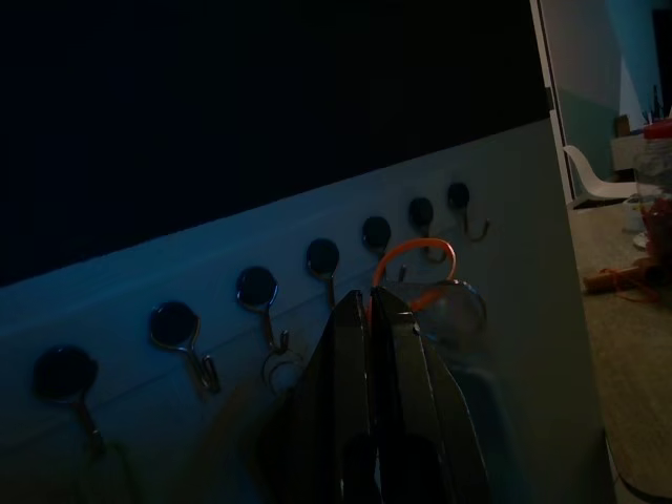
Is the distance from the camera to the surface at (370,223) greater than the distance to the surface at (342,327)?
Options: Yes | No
Yes
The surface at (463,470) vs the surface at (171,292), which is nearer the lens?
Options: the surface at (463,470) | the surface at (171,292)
the surface at (463,470)
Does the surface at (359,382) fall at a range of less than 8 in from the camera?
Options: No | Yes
Yes
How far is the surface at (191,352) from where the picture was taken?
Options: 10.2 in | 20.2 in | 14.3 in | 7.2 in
7.2 in
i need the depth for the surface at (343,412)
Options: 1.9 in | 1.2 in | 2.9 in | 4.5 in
2.9 in
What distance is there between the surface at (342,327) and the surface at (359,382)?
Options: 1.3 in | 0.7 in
0.7 in
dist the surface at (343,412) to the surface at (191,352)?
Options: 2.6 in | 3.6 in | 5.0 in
5.0 in
